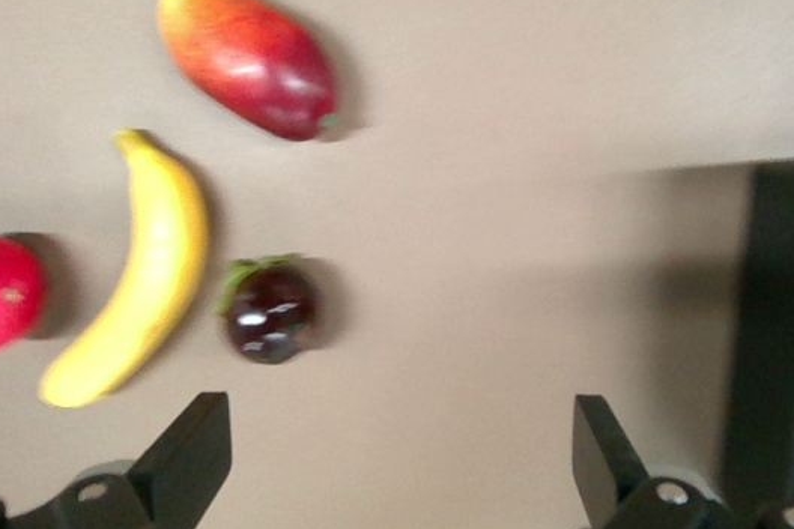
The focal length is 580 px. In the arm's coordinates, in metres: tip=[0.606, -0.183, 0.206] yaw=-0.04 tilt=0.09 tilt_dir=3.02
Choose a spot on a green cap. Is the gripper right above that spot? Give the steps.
Green cap: pixel (236, 275)
Where the gripper would land: (452, 275)
Gap right in the picture ≈ -0.130 m
Gap up in the picture ≈ 0.005 m
Picture right, in the arm's axes = (cos(yaw), sin(yaw)) = (cos(-0.04), sin(-0.04)) = (0.999, -0.040)
Picture up, in the arm's axes = (-sin(yaw), cos(yaw)) = (0.040, 0.999)
Move = gap right × picture right + gap up × picture up = -0.130 × (0.999, -0.040) + 0.005 × (0.040, 0.999) = (-0.130, 0.010) m
Target = tip + move = (0.606, -0.183) + (-0.130, 0.010) = (0.476, -0.173) m
Distance to move = √((-0.130)² + 0.010²) = 0.130 m
Lined up (within 0.02 m)? 0.130 ≥ 0.02, so no
